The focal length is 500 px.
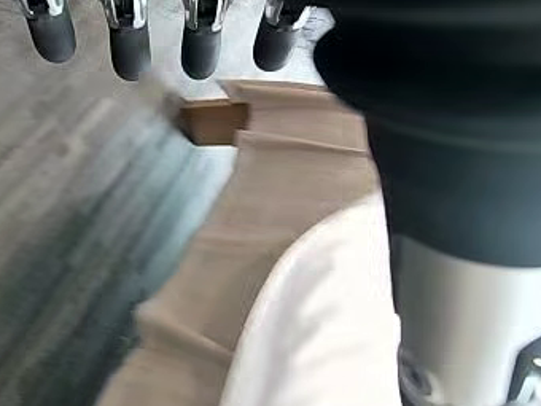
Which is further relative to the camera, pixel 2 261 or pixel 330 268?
pixel 2 261

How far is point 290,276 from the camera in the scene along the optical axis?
65.3cm

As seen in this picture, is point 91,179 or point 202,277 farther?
point 91,179

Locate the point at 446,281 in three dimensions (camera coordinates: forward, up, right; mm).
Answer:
(81, -12, 26)

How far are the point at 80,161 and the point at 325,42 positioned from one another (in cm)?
88.7

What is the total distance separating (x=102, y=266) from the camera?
950 millimetres

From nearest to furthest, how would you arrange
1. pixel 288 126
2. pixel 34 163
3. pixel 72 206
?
pixel 34 163
pixel 72 206
pixel 288 126

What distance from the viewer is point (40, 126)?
0.796 metres

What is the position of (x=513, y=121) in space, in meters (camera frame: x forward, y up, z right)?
(0.060, 0.009, 0.027)

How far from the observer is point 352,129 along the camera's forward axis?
3.115 ft

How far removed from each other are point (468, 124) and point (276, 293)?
58.9cm

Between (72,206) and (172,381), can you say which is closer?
(172,381)

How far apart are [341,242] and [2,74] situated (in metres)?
0.572

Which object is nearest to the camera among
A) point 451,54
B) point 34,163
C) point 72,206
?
point 451,54

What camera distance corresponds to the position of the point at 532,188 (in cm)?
6.7

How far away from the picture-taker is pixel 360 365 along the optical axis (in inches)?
22.88

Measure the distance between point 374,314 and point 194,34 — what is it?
525 mm

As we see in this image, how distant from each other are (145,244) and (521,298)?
41.29 inches

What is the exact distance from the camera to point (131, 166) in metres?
1.020

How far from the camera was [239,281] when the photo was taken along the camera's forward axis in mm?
708

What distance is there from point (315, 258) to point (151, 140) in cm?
56.7

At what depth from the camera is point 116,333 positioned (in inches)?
39.34

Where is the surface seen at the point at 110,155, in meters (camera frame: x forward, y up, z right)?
(0.959, 0.095, -0.320)
